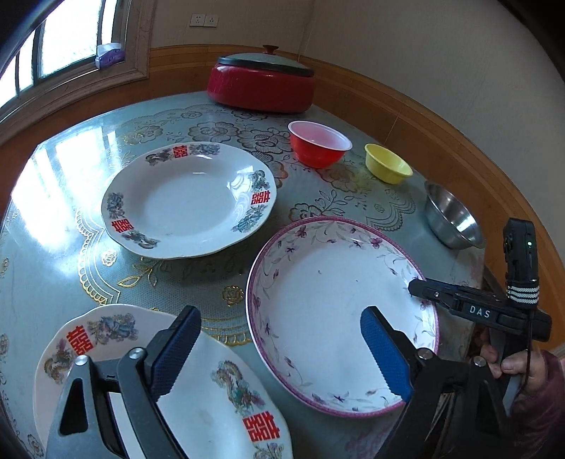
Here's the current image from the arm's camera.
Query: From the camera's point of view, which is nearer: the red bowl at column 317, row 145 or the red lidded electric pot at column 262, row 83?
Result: The red bowl.
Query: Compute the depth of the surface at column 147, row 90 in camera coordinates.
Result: Approximately 80 centimetres.
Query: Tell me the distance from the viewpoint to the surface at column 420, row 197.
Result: Approximately 42 centimetres.
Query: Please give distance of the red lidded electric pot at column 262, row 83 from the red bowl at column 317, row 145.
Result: Approximately 30 centimetres.
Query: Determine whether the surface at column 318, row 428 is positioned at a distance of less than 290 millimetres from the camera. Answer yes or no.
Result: Yes.
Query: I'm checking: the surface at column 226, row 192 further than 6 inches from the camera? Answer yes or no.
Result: Yes.
